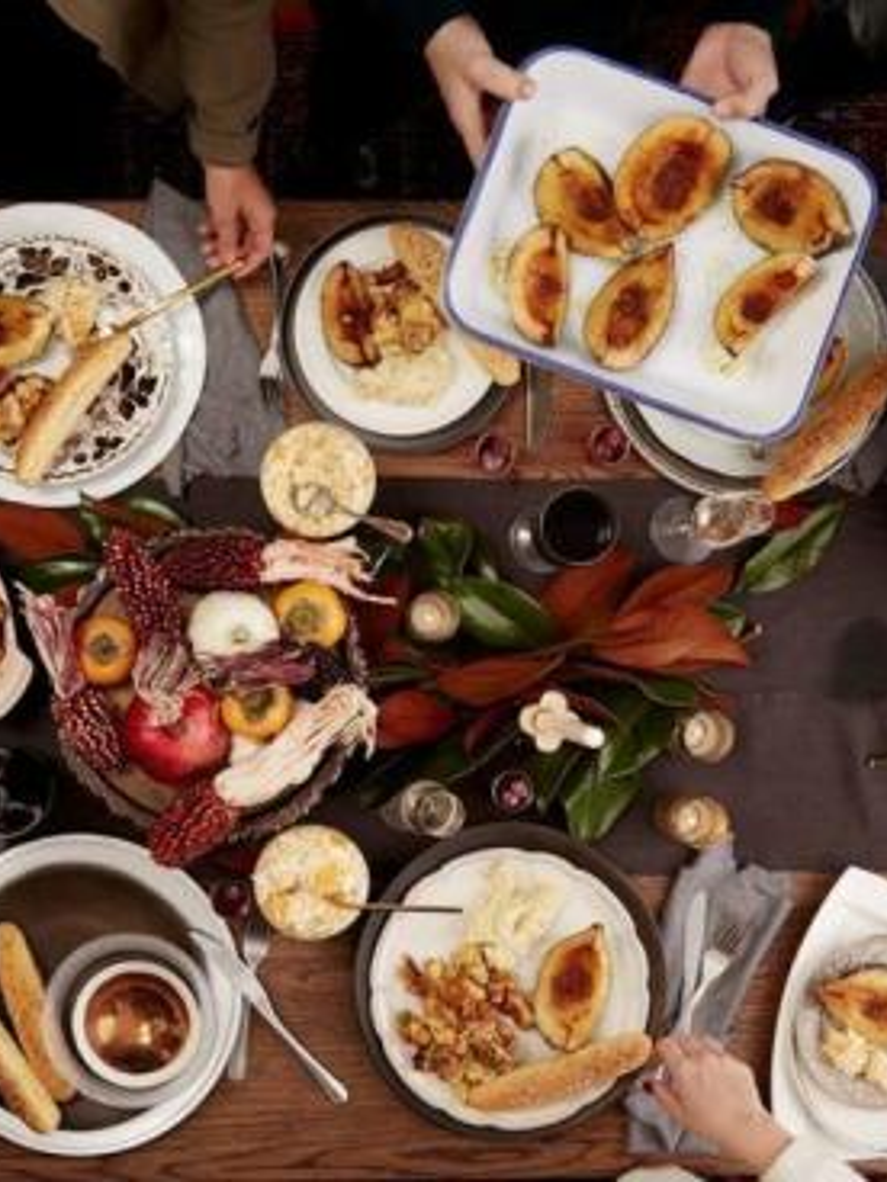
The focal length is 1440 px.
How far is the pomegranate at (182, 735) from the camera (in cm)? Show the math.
Opposite edges: (122, 735), (230, 735)
Physical size parallel to the image plane ≈ 10.1 cm
Size in pixels = 230 - 122 = 108 px
Distance = focal length · physical size / size in pixels = 1440 · 10.1 / 108 = 134.7 cm
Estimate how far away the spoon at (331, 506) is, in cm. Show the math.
Opposite edges: (291, 492), (415, 534)
Physical size parallel to the image plane ≈ 13.5 cm
Size in pixels = √((415 - 291)² + (534 - 492)²) = 131 px
Distance = focal length · physical size / size in pixels = 1440 · 13.5 / 131 = 148.4 cm
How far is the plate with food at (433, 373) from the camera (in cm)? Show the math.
Opposite edges: (342, 227), (430, 451)
Physical size parallel to the image plane ≈ 26.4 cm
Size in pixels = √((430 - 342)² + (451 - 227)²) = 241 px
Distance = focal length · physical size / size in pixels = 1440 · 26.4 / 241 = 157.7 cm
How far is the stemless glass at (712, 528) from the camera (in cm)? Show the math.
Opposite edges: (648, 530), (775, 523)
Physical size parallel to the image plane ≈ 13.8 cm
Size in pixels = √((775 - 648)² + (530 - 523)²) = 127 px
Distance = focal length · physical size / size in pixels = 1440 · 13.8 / 127 = 156.5 cm
